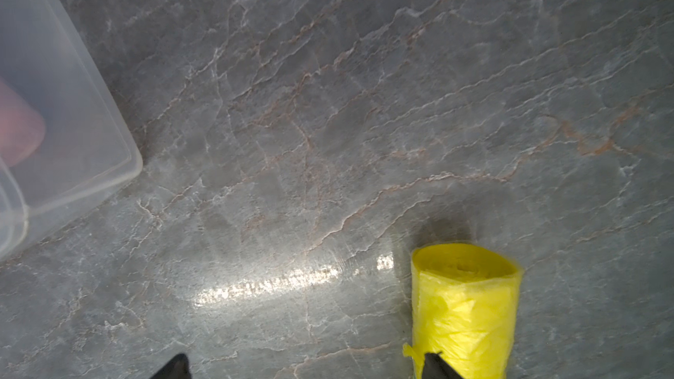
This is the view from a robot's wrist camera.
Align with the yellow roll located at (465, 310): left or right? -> Should be right.
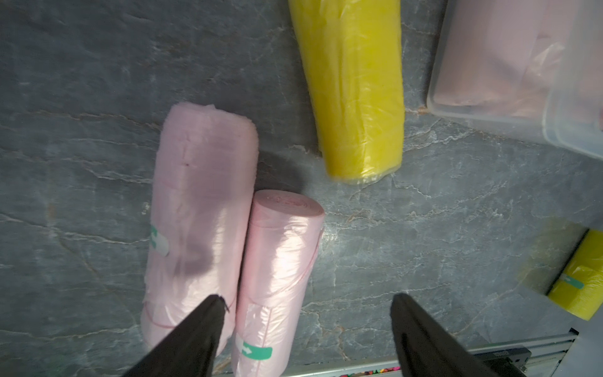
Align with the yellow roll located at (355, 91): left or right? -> Should be right.
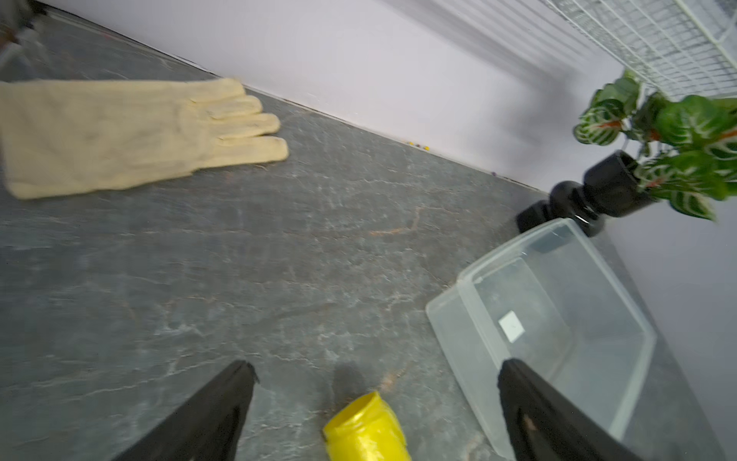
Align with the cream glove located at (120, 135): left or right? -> Should be left.
